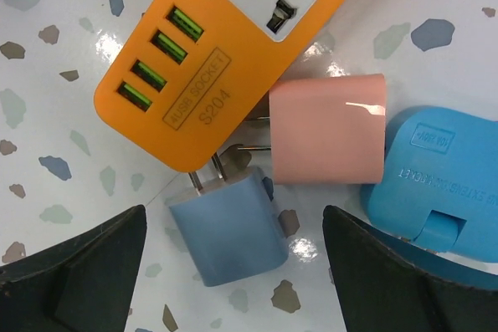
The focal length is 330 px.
From the camera's viewpoint, would 'go right of the blue plug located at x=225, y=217' be a good hint for finding the pink block located at x=327, y=120?

yes

If a caption for this image read 'the blue plug is on the right, the pink block located at x=327, y=120 is on the left', would the caption contain an error?

yes

